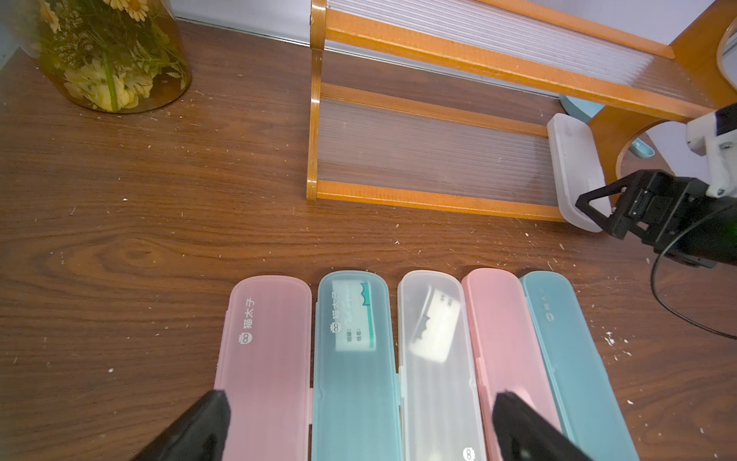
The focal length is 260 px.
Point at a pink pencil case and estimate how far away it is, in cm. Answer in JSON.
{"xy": [262, 377], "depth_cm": 21.6}
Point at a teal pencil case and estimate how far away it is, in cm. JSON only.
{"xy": [357, 431], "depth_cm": 21.5}
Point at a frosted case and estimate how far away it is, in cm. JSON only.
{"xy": [441, 412], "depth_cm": 23.8}
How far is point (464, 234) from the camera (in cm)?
35.3
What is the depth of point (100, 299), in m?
0.229
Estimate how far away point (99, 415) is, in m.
0.197
